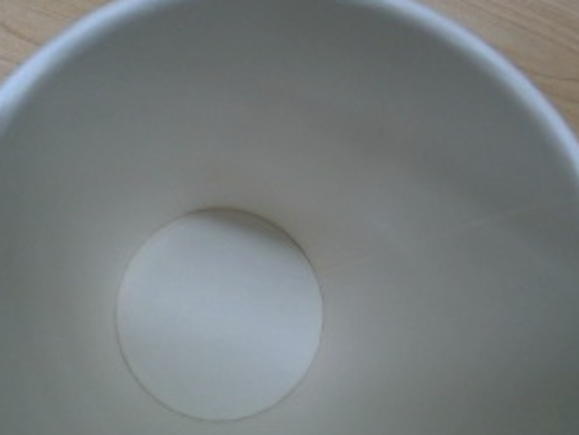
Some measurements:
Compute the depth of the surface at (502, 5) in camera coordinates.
0.194 m from the camera.
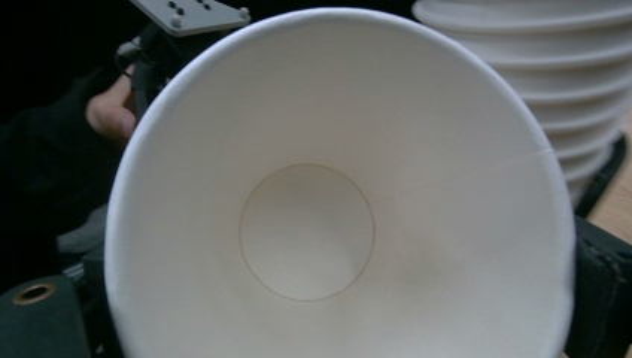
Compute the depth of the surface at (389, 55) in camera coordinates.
0.069 m from the camera.
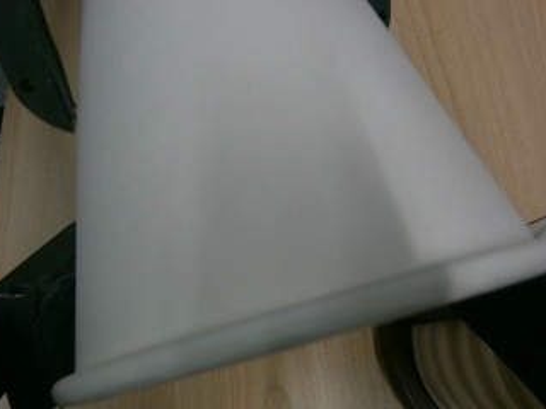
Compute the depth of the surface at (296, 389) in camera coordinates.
0.166 m from the camera.
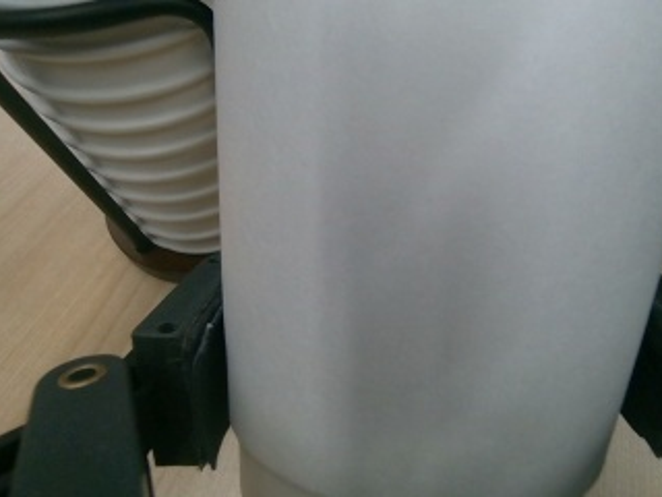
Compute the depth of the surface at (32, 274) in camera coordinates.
0.230 m from the camera.
